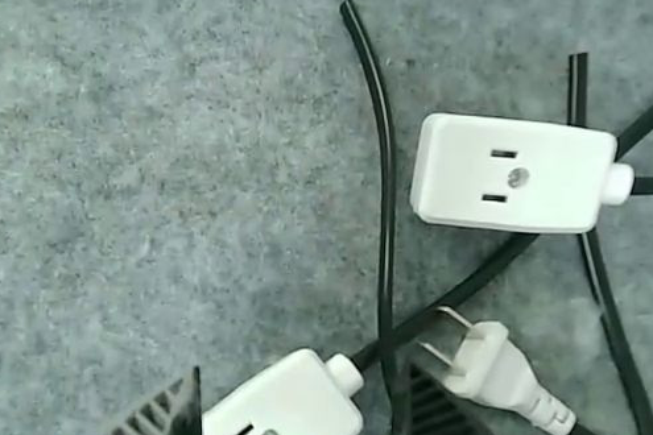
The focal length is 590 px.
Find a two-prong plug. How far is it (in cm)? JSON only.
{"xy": [490, 373], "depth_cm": 16.7}
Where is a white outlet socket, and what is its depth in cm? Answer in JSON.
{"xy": [289, 419], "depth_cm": 15.5}
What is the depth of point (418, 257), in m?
0.181
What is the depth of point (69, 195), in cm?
18.0
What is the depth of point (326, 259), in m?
0.180
